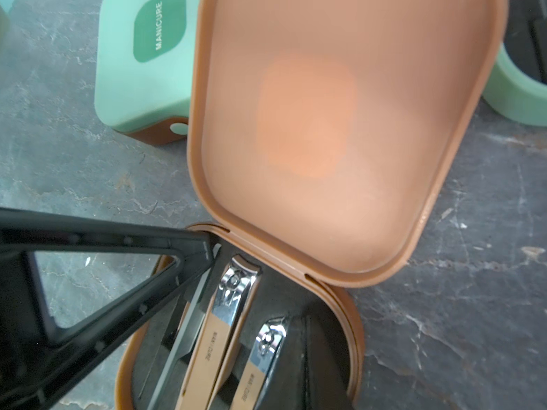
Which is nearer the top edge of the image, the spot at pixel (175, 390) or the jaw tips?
The jaw tips are nearer the top of the image than the spot at pixel (175, 390).
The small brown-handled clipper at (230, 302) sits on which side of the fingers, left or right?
The small brown-handled clipper at (230, 302)? left.
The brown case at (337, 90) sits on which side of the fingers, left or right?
The brown case at (337, 90)? right.
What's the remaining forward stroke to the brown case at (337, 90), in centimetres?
3.5 centimetres or so.
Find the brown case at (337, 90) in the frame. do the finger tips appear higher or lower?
The finger tips are lower in the frame.
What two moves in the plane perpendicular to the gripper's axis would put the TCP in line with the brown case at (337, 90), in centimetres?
To line the gripper up with the brown case at (337, 90) in its own frame, it should move 1.1 centimetres to the right and 8.3 centimetres up.
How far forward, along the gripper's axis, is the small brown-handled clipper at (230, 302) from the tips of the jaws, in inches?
The small brown-handled clipper at (230, 302) is 0.7 inches ahead.
